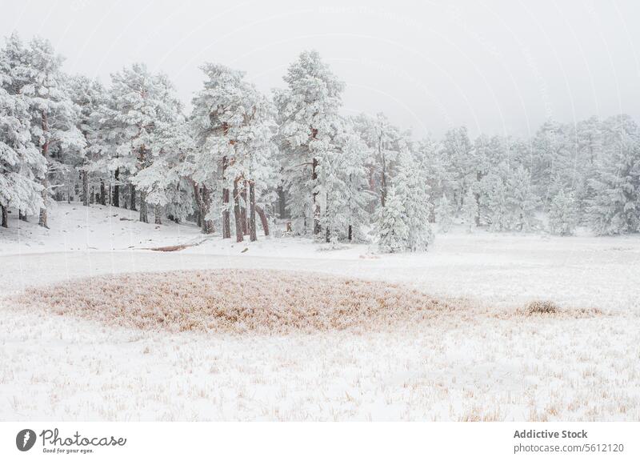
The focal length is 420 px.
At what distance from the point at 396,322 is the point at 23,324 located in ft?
31.7

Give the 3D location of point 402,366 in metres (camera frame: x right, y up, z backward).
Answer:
(1.43, -2.36, -7.21)

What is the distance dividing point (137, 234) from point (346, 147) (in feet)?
70.5

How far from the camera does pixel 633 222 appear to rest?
47.1 meters

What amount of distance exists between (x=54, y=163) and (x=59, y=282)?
29883 millimetres

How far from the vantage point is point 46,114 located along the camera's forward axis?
124 feet

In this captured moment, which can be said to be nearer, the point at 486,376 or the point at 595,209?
the point at 486,376

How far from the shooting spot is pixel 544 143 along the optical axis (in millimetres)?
74062

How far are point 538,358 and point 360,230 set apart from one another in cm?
2867

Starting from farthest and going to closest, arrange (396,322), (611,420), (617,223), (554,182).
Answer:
(554,182)
(617,223)
(396,322)
(611,420)

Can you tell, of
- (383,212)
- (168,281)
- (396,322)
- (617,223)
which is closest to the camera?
(396,322)

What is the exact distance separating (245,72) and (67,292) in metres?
24.6

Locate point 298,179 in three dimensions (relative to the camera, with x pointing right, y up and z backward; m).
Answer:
(-1.82, 4.36, -35.75)

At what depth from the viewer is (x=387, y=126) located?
39875mm

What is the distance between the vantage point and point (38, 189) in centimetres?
3195

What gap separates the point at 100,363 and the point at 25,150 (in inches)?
1216

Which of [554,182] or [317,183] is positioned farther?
[554,182]

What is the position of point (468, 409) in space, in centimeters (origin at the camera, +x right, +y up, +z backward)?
(182, -219, -510)

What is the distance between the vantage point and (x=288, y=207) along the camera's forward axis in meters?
38.2

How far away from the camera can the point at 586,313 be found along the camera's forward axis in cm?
1177

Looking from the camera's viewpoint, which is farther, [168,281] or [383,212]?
[383,212]

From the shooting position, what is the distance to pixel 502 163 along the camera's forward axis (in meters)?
67.9

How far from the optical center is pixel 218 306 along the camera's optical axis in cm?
1223
